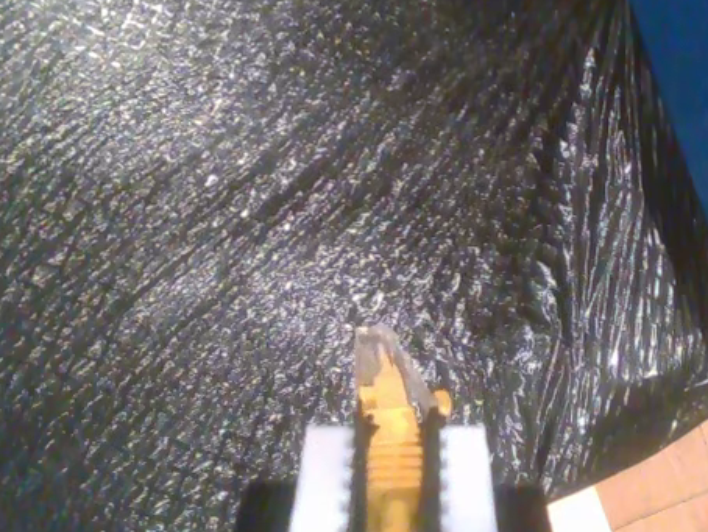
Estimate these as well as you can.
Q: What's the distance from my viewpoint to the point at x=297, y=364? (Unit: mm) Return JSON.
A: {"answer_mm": 375}
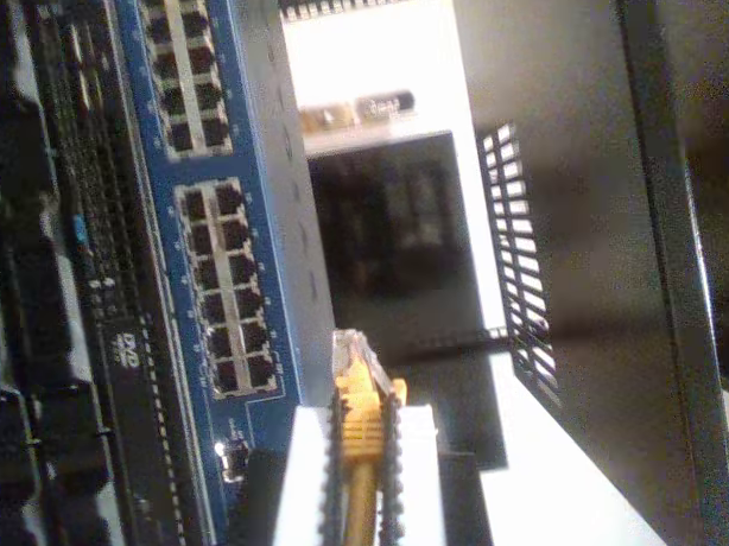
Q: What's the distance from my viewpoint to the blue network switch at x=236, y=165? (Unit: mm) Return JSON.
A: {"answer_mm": 285}
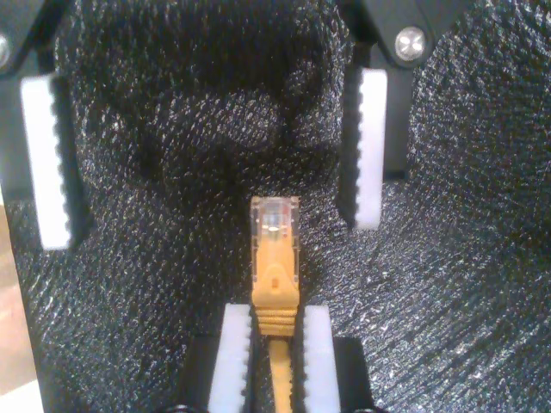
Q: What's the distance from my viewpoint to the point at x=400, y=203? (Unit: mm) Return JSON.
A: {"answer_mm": 388}
